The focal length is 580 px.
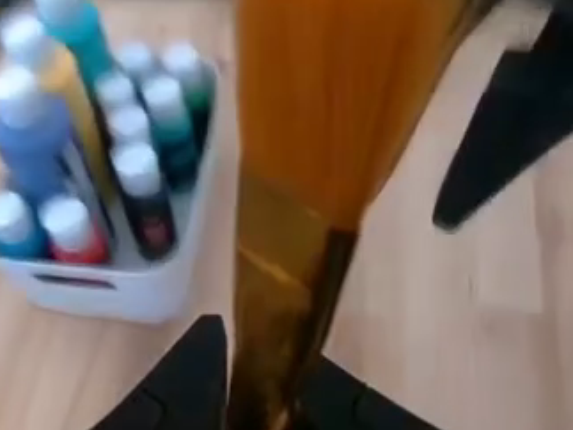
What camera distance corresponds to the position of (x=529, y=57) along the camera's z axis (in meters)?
0.214

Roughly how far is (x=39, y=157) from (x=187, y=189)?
0.139 m

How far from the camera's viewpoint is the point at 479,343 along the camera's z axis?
403 mm

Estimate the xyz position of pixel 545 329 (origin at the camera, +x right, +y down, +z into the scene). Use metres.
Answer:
(0.169, 0.077, 0.411)

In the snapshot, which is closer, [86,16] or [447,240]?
[86,16]

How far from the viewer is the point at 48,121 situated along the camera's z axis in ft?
1.056

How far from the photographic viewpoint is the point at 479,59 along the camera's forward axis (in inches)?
22.64

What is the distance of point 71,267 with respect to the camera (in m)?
0.334

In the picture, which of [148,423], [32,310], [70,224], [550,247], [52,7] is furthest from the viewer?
[550,247]

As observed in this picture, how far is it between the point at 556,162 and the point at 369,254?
0.175 meters

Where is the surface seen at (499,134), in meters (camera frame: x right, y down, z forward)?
(0.072, -0.027, 0.215)

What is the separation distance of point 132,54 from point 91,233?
15.0cm

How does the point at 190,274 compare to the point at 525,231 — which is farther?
the point at 525,231

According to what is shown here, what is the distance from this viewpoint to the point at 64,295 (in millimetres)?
374

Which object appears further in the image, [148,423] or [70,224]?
[70,224]

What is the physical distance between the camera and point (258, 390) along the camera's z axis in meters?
0.074

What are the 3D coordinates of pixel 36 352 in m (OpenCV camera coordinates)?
(-0.178, 0.098, 0.383)

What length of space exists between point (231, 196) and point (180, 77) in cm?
10.9

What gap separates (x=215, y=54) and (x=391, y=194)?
23.5 cm

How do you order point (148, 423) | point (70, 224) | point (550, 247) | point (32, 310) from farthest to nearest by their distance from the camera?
1. point (550, 247)
2. point (32, 310)
3. point (70, 224)
4. point (148, 423)

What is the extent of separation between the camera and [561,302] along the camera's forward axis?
0.424 metres

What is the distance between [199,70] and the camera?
1.390ft

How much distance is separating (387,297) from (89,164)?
0.227 meters
